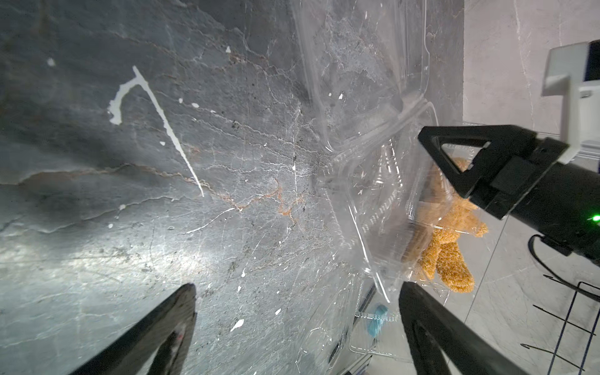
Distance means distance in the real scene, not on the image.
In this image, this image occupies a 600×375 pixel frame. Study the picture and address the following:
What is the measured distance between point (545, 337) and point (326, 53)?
0.797 meters

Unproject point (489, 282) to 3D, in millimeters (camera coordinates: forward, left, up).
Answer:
(584, -531, -269)

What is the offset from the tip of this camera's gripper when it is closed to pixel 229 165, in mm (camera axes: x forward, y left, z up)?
(44, 46, 59)

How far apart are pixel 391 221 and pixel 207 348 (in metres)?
0.359

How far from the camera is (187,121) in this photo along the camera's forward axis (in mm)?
114

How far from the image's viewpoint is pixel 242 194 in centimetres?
15.2

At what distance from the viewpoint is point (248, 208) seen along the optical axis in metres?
0.160

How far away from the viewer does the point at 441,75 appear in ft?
1.215

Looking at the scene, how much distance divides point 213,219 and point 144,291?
0.053 metres

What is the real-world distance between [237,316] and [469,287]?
566 mm

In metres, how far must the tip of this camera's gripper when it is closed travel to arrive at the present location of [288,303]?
0.167

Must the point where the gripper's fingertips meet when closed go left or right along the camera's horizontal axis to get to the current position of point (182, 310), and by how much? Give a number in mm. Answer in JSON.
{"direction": "left", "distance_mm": 47}

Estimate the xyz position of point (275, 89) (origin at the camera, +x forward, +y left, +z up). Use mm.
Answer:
(146, 17, 58)

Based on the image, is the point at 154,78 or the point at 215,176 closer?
the point at 154,78

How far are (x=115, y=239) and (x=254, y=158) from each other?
8.7 centimetres

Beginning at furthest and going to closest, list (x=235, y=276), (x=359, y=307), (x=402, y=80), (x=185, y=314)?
(x=359, y=307)
(x=402, y=80)
(x=235, y=276)
(x=185, y=314)

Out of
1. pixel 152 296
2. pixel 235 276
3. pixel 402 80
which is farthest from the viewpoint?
pixel 402 80

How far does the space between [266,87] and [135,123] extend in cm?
7.7

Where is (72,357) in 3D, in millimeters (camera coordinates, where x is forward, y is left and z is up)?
(109, 117, -87)

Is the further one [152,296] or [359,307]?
[359,307]

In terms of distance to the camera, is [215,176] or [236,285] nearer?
[215,176]

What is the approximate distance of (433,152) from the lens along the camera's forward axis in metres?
0.215

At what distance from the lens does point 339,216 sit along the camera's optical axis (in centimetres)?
26.4

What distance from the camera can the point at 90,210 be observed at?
0.317 ft

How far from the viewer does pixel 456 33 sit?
366 mm

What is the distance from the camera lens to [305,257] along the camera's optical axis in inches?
9.31

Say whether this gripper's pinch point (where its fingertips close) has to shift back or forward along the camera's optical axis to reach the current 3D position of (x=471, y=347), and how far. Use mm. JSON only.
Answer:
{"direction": "back", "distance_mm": 35}
